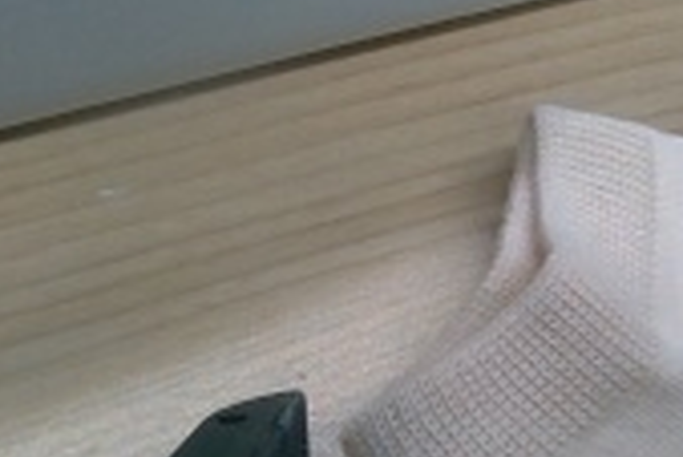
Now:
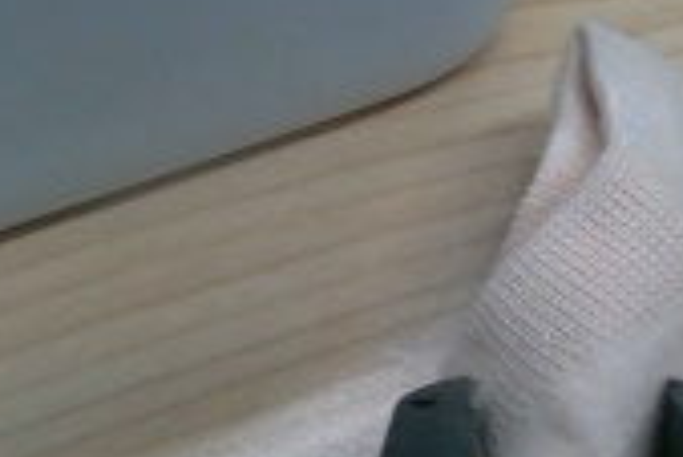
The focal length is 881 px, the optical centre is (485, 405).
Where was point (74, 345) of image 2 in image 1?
[613, 81]
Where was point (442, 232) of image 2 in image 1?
out of view
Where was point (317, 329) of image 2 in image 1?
out of view
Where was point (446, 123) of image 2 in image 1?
out of view
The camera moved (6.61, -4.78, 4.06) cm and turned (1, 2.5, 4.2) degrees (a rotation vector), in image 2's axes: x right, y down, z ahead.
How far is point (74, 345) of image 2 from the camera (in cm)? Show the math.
Match in image 1: (613, 81)
Lens distortion: small
With the camera's turn undone = (613, 81) rotated by (-1, -2.5, -4.2) degrees = (550, 93)
Parallax in x = 550 − 74 = 476 px
Pixels from centre = 550 − 485 = 65 px
Depth = (focal length × move right − pixels from centre × move ahead) ÷ parallax = (881 × 6.61 − 65 × 4.06) ÷ 476 = (5823.41 − 263.9) ÷ 476 = 5559.51 ÷ 476 = 11.7 cm
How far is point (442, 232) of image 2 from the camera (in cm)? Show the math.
Match in image 1: out of view, so can't triangulate
Depth ≈ 13.6 cm
